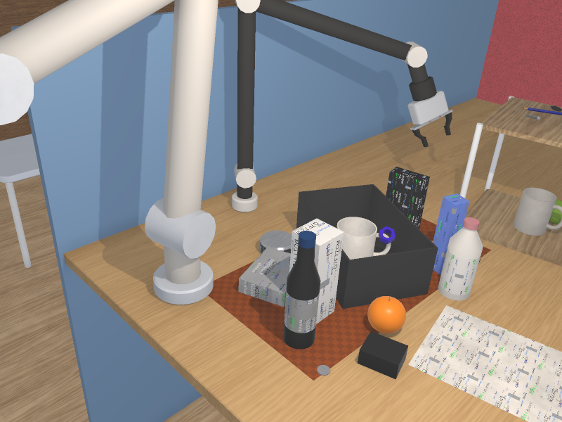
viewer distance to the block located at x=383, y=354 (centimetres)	92.5
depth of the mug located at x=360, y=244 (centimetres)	115.8
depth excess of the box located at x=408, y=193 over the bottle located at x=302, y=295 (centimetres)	36.6
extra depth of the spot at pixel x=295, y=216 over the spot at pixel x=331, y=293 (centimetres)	37.2
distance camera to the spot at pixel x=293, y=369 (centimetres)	93.1
